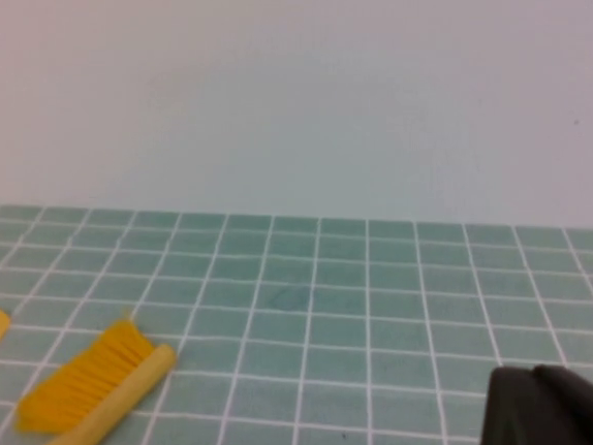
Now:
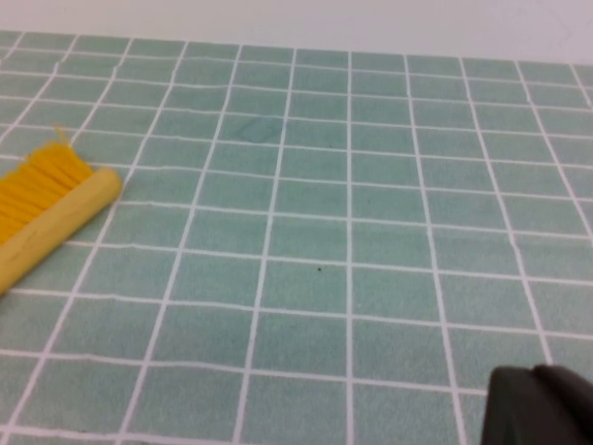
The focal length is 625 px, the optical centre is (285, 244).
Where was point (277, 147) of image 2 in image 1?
[306, 314]
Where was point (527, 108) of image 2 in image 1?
[524, 274]
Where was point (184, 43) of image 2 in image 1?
[225, 216]
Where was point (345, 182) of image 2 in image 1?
[365, 348]
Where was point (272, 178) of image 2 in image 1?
[302, 345]
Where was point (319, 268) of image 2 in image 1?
[344, 435]
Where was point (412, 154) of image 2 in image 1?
[423, 320]
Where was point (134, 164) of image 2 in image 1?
[185, 335]
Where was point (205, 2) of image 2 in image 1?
[243, 184]
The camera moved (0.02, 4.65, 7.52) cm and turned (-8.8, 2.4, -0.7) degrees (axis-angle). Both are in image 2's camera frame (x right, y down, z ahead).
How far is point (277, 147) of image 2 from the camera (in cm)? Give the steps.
In image 1: (306, 314)
Lens distortion: small
Without the rotation = (306, 314) rotated by (8.8, -2.4, 0.7) degrees = (279, 218)
Shift in y = 218 - 147 = 71 px
Pixels from centre = 218 - 244 = -26 px
Depth = (focal length * move down - pixels from centre * move ahead) / shift = (625 * 4.65 - (-26) * 7.52) / 71 = (2906.25 - (-195.52)) / 71 = 3101.77 / 71 = 43.7 cm
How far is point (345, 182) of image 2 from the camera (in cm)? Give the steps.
In image 1: (365, 348)
Lens distortion: small
Without the rotation = (365, 348) rotated by (8.8, -2.4, 0.7) degrees = (337, 252)
Shift in y = 252 - 182 = 70 px
Pixels from centre = 252 - 244 = 8 px
Depth = (focal length * move down - pixels from centre * move ahead) / shift = (625 * 4.65 - 8 * 7.52) / 70 = (2906.25 - 60.16) / 70 = 2846.09 / 70 = 40.7 cm
